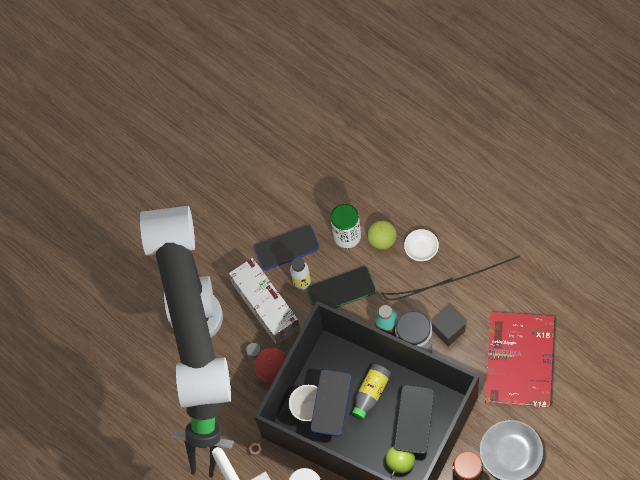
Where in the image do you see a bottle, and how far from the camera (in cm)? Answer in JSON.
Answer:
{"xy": [300, 274], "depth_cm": 390.8}

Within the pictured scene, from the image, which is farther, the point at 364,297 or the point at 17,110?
the point at 17,110

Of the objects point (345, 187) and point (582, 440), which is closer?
point (582, 440)

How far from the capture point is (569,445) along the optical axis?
3803 millimetres

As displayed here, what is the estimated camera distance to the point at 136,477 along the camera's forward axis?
151.36 inches

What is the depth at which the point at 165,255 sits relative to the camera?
356.0 centimetres

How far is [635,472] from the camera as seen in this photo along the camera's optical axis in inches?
148.41

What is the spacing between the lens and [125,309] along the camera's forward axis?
400.1 cm

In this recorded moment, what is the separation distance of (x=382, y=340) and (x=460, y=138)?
0.602 m

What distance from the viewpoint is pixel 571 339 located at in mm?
3897

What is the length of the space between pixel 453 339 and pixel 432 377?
4.13 inches

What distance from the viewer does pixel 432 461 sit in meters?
3.637

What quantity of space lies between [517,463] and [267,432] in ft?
1.850

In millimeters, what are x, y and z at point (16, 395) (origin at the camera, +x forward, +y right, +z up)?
(3939, -706, -362)

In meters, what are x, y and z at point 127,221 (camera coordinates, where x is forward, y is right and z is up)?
(4.086, -0.464, 0.045)

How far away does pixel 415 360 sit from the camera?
12.488ft

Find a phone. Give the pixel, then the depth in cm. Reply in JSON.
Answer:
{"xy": [414, 419], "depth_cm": 377.3}

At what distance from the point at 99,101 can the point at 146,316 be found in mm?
588
